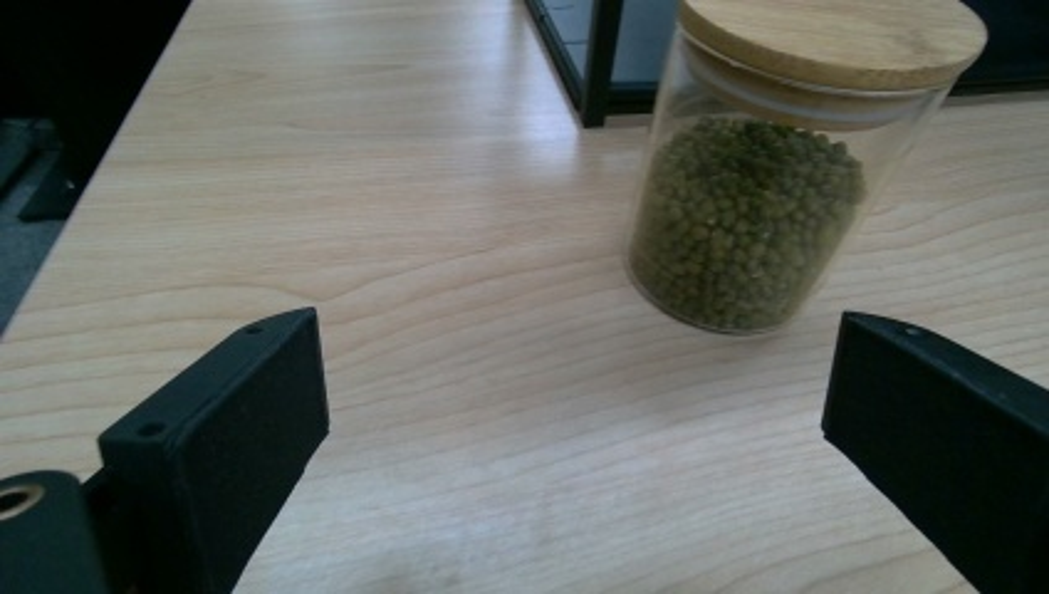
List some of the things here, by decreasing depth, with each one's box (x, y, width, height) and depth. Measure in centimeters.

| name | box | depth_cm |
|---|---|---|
| black metal frame | [524, 0, 134, 129] | 23.4 |
| glass jar | [628, 0, 359, 334] | 11.9 |

